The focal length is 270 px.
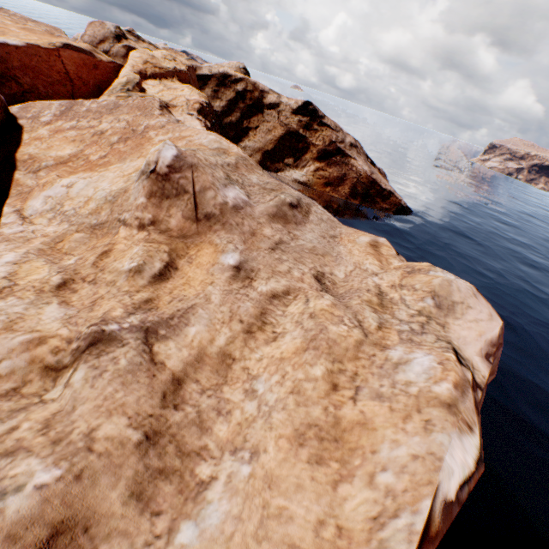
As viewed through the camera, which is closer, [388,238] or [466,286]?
[466,286]

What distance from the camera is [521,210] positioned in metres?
69.7

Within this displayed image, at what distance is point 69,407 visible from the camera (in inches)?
239

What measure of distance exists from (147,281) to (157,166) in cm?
468

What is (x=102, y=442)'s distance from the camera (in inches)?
215

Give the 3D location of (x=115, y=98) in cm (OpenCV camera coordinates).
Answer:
(-1368, -1515, 2359)

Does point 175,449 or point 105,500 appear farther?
point 175,449

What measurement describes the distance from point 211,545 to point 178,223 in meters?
9.30

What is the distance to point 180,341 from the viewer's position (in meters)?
7.89

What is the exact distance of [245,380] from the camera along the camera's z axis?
741 cm

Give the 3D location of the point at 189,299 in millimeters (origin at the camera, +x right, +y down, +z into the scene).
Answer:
(-2760, 818, 8875)

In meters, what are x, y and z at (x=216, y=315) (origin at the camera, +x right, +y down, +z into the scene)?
(-1.84, 1.29, 8.70)

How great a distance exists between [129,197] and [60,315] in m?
5.43

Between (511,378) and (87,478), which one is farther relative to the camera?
(511,378)

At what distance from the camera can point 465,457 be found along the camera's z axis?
5547 millimetres

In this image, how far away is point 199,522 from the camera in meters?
4.90

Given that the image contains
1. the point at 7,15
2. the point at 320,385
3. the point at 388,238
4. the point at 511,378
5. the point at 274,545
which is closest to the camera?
the point at 274,545

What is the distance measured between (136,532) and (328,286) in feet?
26.7

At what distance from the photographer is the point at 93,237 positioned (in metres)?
11.0

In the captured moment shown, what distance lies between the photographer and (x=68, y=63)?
24.2 metres

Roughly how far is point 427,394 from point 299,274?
5478 millimetres

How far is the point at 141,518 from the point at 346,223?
31.5 meters

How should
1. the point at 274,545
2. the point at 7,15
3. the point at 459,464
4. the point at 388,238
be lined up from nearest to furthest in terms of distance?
1. the point at 274,545
2. the point at 459,464
3. the point at 388,238
4. the point at 7,15
